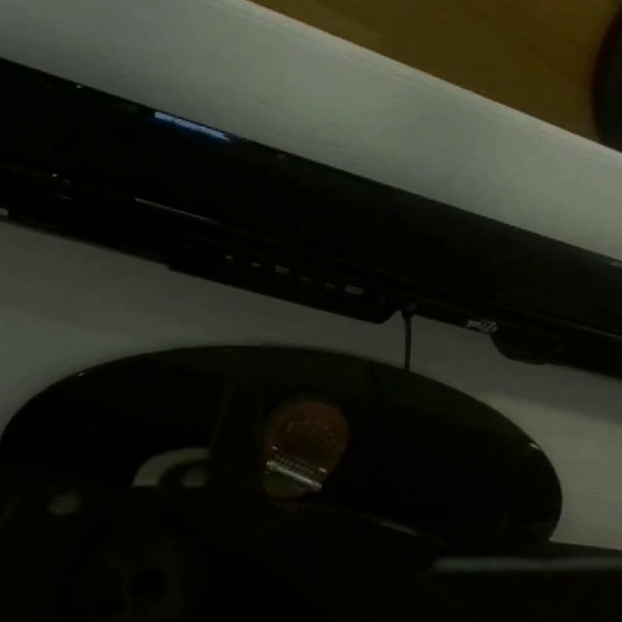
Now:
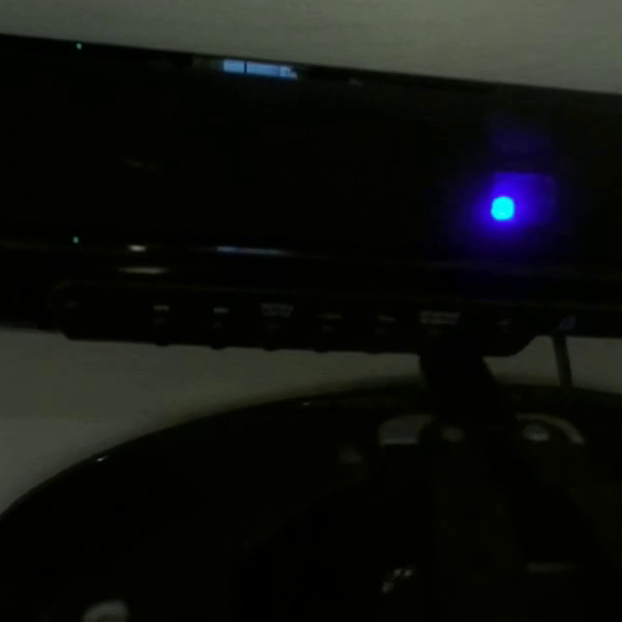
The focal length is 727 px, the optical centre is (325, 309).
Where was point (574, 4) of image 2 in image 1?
[445, 157]
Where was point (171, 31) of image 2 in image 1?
[240, 124]
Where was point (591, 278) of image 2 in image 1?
[429, 285]
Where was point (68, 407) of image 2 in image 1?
[113, 326]
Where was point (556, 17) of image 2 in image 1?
[435, 161]
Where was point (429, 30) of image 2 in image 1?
[371, 153]
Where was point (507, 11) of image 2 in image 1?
[411, 153]
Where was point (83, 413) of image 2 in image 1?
[121, 332]
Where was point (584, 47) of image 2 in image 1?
[447, 179]
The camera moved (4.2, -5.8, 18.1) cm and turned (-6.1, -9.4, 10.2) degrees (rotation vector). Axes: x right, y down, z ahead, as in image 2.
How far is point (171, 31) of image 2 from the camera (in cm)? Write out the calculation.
Match in image 1: (240, 124)
Lens distortion: small
Corrected for the turn = (240, 124) rotated by (6.1, 9.4, -10.2) degrees = (319, 49)
Disparity in x = 319 - 171 = 148 px
Pixels from centre = 319 - 325 = -6 px
Depth = (focal length * move right - pixels from centre * move ahead) / disparity = (727 * 4.2 - (-6) * 18.1) / 148 = (3053.4 - (-108.6)) / 148 = 3162 / 148 = 21.4 cm
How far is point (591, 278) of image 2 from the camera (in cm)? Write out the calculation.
Match in image 1: (429, 285)
Lens distortion: small
Corrected for the turn = (429, 285) rotated by (6.1, 9.4, -10.2) degrees = (543, 175)
Disparity in y = 175 - 278 = -103 px
Pixels from centre = 175 - 309 = -134 px
Depth = (focal length * move down - pixels from centre * move ahead) / disparity = (727 * (-5.8) - (-134) * 18.1) / (-103) = (-4216.6 - (-2425.4)) / (-103) = -1791.2 / (-103) = 17.4 cm
